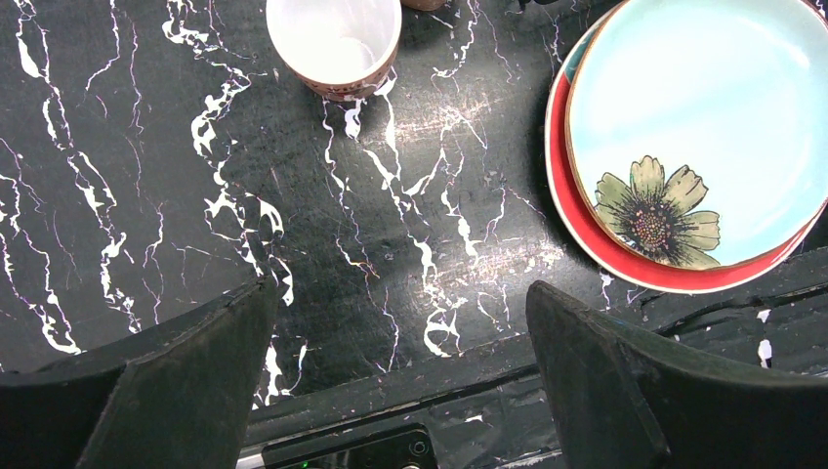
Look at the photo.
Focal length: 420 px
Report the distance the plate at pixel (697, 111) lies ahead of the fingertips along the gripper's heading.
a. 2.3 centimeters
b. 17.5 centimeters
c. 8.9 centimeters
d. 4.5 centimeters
b
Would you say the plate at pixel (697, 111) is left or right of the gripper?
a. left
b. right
b
